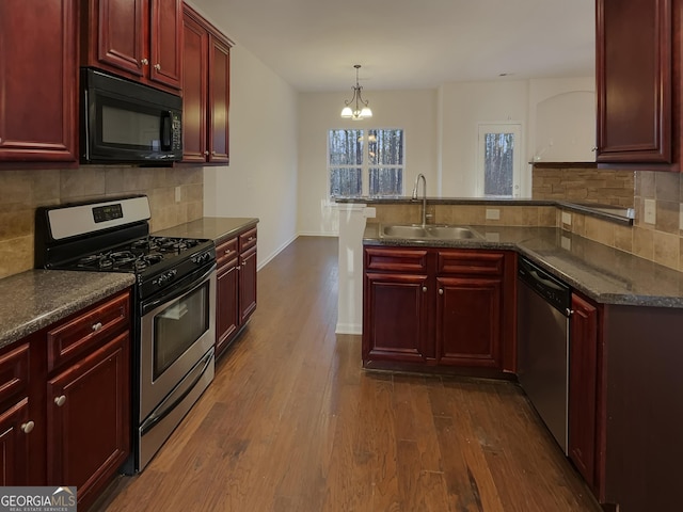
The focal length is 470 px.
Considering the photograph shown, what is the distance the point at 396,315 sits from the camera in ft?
9.84

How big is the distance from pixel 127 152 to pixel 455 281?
194 centimetres

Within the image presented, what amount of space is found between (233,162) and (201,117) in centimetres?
205

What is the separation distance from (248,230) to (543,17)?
358cm

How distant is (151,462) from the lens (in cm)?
212

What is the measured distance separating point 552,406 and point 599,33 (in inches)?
68.7

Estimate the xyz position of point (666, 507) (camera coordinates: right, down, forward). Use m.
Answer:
(1.17, 0.91, 1.69)

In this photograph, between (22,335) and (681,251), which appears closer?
(22,335)

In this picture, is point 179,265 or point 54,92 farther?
point 179,265

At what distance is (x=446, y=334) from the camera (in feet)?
9.64

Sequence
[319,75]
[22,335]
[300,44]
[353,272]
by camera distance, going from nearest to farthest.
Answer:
[22,335]
[353,272]
[300,44]
[319,75]

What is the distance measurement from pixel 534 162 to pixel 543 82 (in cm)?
132

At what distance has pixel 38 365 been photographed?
142cm

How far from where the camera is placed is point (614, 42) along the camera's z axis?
2.03 meters

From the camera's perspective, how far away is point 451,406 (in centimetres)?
268

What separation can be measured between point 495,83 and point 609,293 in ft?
22.9

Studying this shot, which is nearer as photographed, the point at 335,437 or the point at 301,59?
the point at 335,437

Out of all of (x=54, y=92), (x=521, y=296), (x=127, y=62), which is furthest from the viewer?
(x=521, y=296)

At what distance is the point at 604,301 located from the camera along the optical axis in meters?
1.71

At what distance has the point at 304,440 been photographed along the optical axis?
2.33 m

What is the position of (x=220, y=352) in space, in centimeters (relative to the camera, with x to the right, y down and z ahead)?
(-82, 65, 316)

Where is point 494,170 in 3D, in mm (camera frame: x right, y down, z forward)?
(2641, -1481, 8078)

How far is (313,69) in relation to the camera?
697 centimetres
